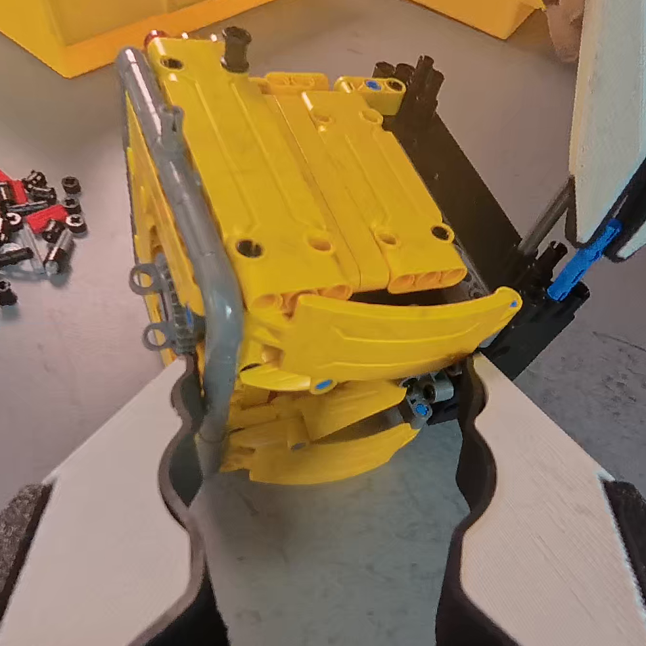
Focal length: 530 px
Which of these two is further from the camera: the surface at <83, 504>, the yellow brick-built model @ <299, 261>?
the yellow brick-built model @ <299, 261>
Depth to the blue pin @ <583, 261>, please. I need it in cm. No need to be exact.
13 centimeters
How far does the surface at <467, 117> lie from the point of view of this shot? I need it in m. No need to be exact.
0.34 meters
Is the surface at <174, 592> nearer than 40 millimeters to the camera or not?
no
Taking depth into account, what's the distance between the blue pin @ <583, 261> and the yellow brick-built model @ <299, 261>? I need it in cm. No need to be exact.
7 centimeters
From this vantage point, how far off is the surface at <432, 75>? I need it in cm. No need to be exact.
18 centimeters
